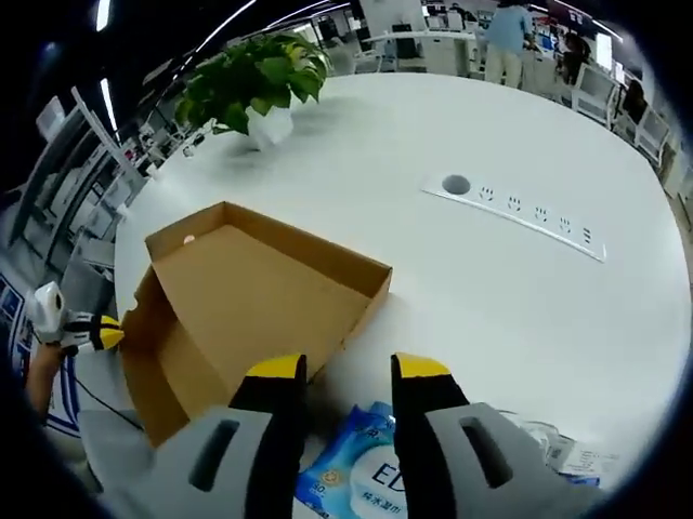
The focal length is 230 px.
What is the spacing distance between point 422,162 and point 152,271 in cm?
44.4

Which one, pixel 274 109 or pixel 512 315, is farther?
pixel 274 109

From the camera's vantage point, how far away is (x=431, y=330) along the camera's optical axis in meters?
0.198

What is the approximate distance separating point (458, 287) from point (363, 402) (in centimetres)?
14.6

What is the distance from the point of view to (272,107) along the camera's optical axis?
0.427 metres

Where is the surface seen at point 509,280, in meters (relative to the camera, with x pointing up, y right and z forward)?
(-0.027, 0.170, 0.196)

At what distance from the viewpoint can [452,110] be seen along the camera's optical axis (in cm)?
39.0

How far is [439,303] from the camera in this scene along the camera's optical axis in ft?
0.685

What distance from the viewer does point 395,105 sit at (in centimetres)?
45.5

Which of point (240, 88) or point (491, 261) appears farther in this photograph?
point (240, 88)

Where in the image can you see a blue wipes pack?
(364, 471)

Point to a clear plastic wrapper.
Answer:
(543, 443)

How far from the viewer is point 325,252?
0.768 ft

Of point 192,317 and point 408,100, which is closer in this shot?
point 192,317

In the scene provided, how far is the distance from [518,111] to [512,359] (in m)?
0.543

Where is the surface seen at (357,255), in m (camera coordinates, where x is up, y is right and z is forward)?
(0.000, 0.009, 0.211)

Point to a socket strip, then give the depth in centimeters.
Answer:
(520,211), 23.0 centimeters

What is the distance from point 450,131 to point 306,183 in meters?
0.283

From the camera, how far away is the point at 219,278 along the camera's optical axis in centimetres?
23.1

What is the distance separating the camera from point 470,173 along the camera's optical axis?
0.284 m
